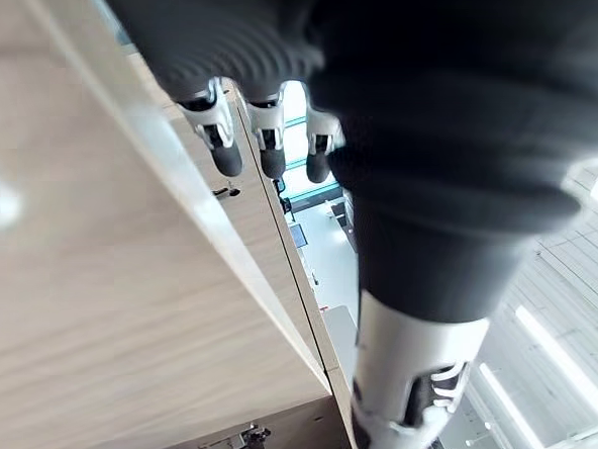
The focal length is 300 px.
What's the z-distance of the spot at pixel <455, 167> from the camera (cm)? 4.5 centimeters
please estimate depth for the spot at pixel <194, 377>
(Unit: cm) 20.9 centimeters
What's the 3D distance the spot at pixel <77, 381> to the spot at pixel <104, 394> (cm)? 2.1 centimeters
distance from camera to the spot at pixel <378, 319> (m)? 0.062 meters
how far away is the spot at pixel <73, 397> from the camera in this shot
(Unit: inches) 7.8 inches
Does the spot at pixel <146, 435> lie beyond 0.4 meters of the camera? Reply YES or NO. NO
